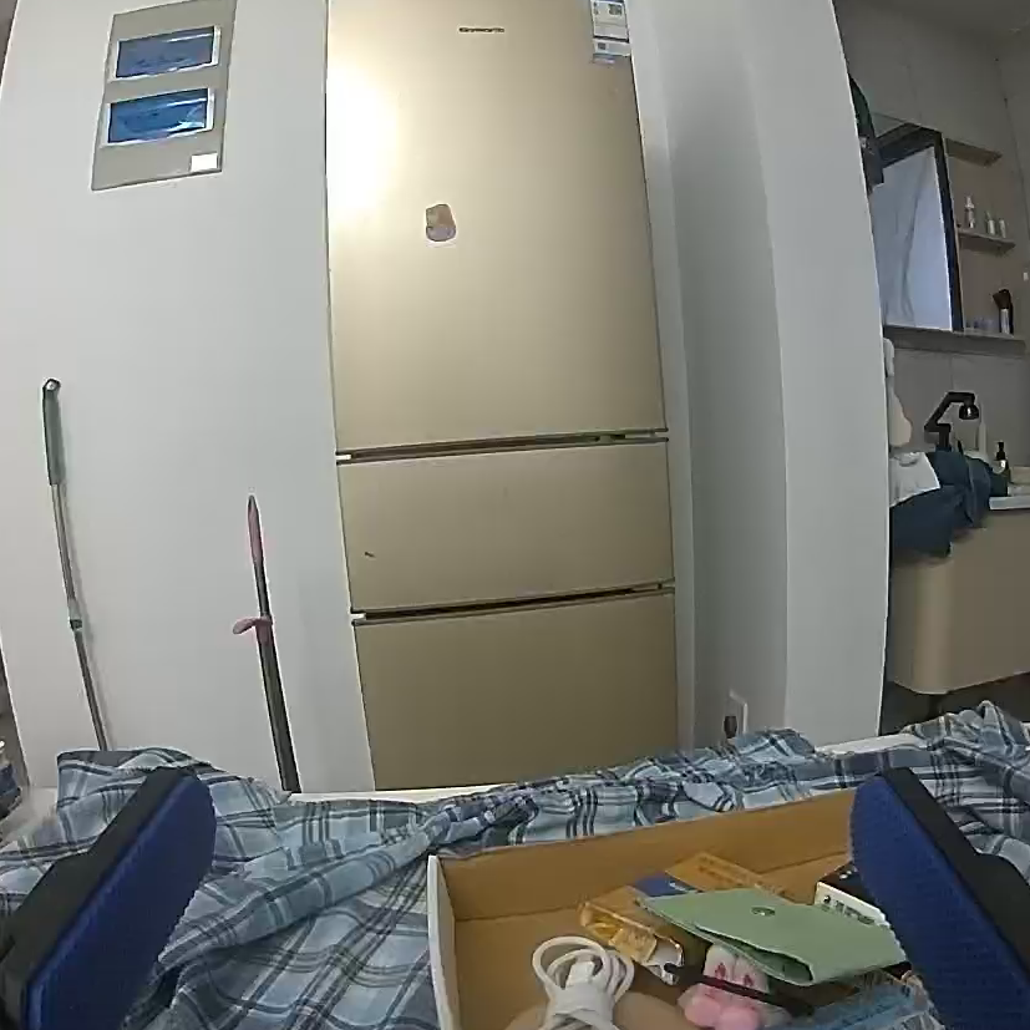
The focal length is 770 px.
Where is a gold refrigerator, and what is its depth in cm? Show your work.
Position in the image: (490, 258)
Endpoints: (333, 392), (660, 372)
Span in pixels = sqrt((660 - 333)**2 + (392 - 372)**2) = 328 px
True span ~ 51.4 cm
Depth = focal length * true span / span in pixels = 770 * 51.4 / 328 = 120.7 cm
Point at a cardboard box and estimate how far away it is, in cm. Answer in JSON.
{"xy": [497, 904], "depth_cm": 34.2}
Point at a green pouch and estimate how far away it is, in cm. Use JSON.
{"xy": [816, 949], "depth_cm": 23.6}
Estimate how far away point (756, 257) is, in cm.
135.5
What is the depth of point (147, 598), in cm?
156.5
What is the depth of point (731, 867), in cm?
34.2
